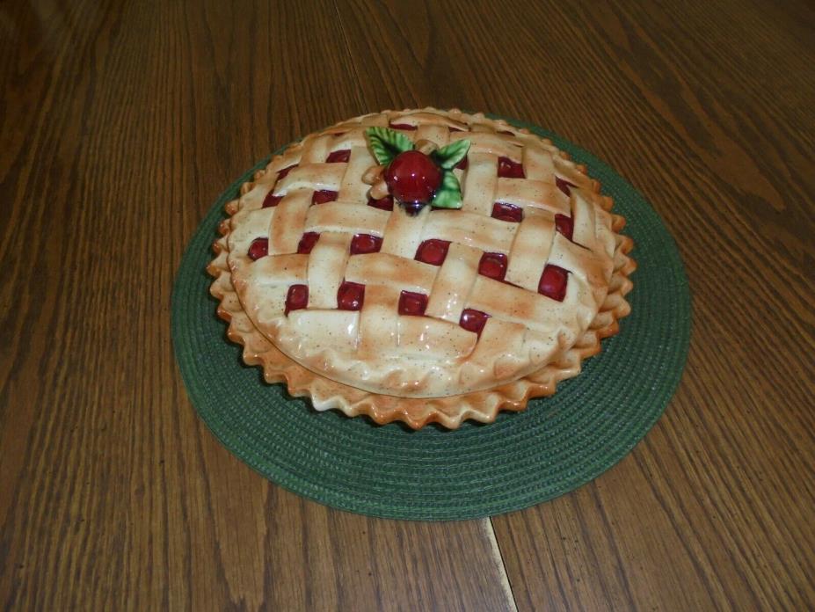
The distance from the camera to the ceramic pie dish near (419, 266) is 59.1 centimeters.
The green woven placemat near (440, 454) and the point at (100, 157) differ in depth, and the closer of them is the green woven placemat near (440, 454).
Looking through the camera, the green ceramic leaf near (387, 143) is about 60.4 centimeters away.
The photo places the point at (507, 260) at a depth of 59.8 centimeters.
